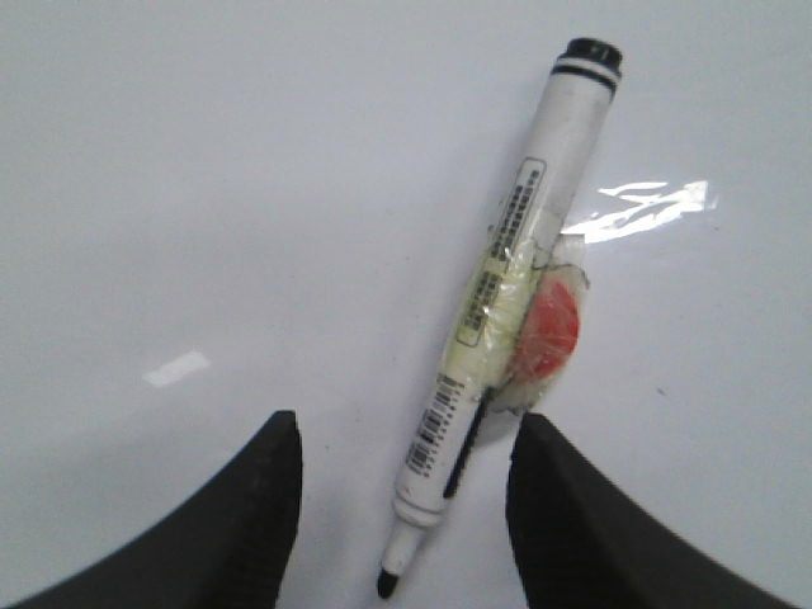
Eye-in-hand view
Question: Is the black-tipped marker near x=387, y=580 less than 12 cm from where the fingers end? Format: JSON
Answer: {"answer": true}

